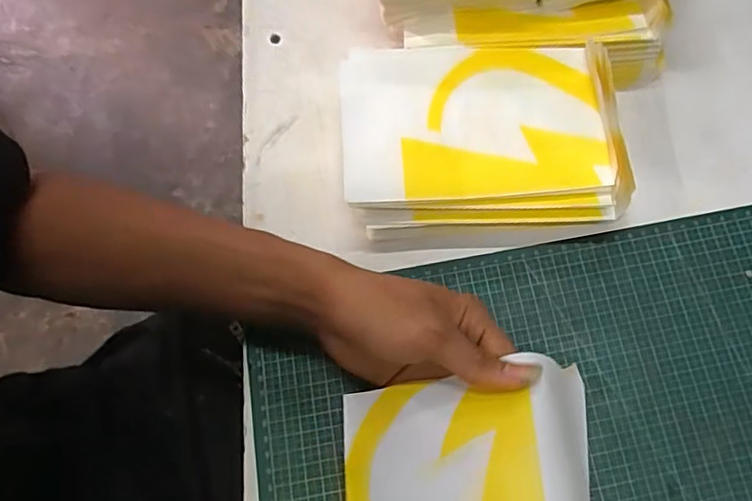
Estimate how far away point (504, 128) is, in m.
0.38
